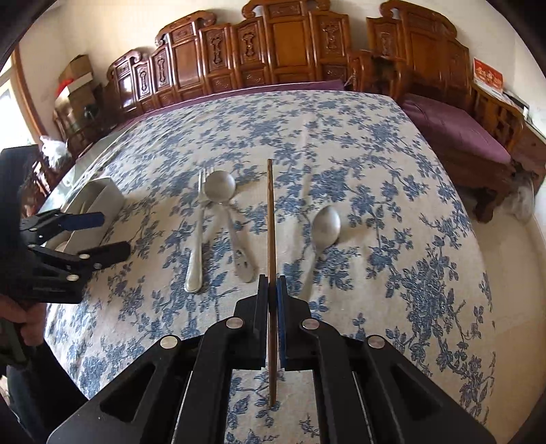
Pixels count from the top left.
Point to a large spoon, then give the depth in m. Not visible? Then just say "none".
column 222, row 186, 0.266 m
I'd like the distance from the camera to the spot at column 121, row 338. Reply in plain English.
The spot at column 121, row 338 sits 0.162 m from the camera.
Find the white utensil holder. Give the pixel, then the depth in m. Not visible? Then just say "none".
column 102, row 202, 0.258 m
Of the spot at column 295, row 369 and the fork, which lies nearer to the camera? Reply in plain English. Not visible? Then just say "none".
Looking at the spot at column 295, row 369 and the fork, the camera sits closer to the spot at column 295, row 369.
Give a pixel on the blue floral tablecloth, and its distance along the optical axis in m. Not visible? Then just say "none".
column 341, row 143, 0.310 m
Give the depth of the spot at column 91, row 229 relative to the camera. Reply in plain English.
The distance between the camera and the spot at column 91, row 229 comes out to 0.239 m.
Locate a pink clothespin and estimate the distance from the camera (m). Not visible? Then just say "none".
none
